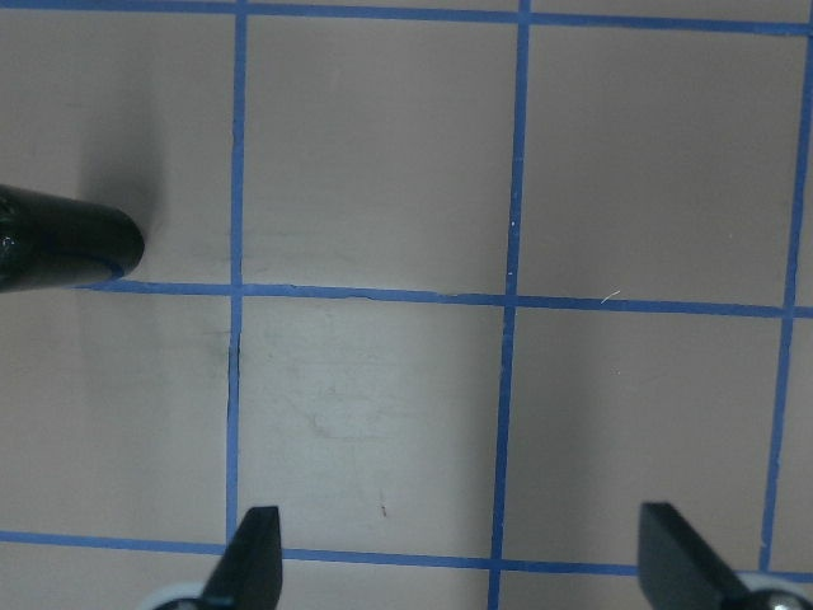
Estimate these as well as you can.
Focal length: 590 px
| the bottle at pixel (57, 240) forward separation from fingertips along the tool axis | 24.7 cm |
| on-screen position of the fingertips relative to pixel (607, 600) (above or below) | above |
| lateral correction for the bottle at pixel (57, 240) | left |
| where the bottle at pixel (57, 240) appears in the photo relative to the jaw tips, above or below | above |
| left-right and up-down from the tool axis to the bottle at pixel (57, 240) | left by 25.2 cm, up by 7.7 cm |
